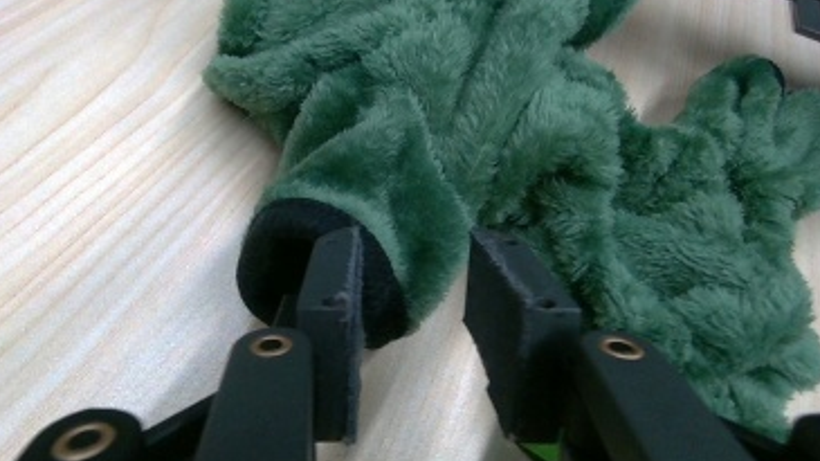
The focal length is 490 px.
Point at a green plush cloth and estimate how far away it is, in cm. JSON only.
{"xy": [443, 113], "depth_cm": 13.5}
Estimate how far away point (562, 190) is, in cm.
14.3
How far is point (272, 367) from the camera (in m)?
0.065
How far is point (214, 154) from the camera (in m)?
0.169
